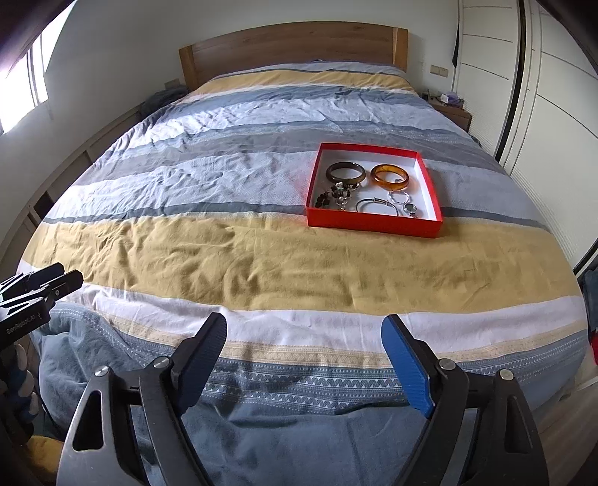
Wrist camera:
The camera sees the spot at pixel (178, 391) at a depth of 5.9 centimeters.
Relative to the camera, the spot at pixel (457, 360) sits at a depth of 19.2 centimeters.
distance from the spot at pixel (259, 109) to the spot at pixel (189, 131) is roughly 29.1 centimeters
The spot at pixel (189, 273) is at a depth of 29.3 centimeters.
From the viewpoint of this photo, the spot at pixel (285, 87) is 104.2 centimeters away.
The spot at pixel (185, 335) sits 23.8 centimeters from the camera.
